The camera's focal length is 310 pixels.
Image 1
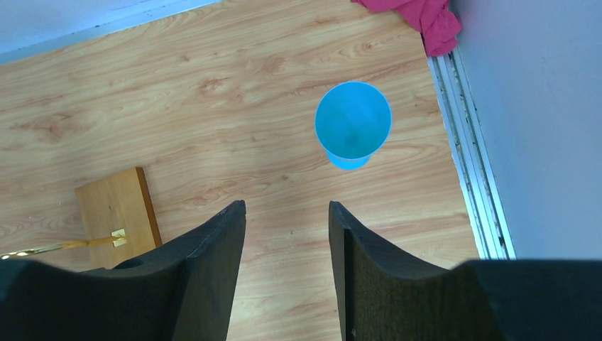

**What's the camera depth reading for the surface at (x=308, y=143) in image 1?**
19.5 inches

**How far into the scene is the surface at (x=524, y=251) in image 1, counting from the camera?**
18.1 inches

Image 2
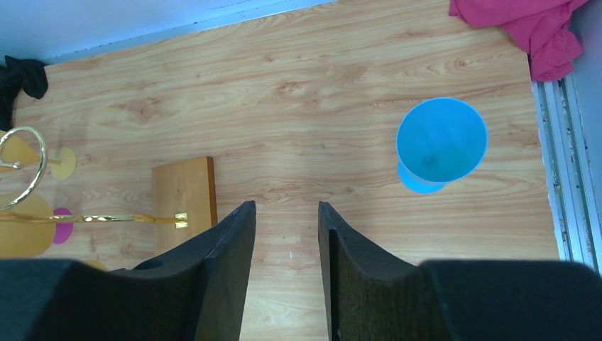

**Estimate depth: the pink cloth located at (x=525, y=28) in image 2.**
16.2 inches

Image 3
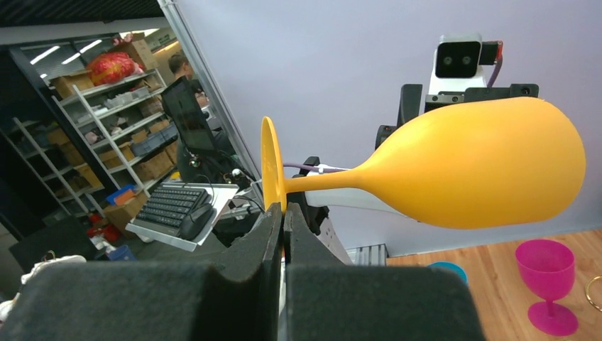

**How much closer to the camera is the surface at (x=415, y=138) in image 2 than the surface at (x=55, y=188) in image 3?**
147.4 inches

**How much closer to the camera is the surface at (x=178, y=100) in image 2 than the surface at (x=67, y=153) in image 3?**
136.8 inches

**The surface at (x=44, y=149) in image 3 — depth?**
155.4 inches

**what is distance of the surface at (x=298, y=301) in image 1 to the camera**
18.6 inches

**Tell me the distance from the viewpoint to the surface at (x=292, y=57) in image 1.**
20.2 inches

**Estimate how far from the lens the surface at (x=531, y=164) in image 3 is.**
6.2 inches

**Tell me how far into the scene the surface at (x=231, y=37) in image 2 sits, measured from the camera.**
23.0 inches

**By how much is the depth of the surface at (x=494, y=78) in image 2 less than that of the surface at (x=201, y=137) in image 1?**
3.3 inches

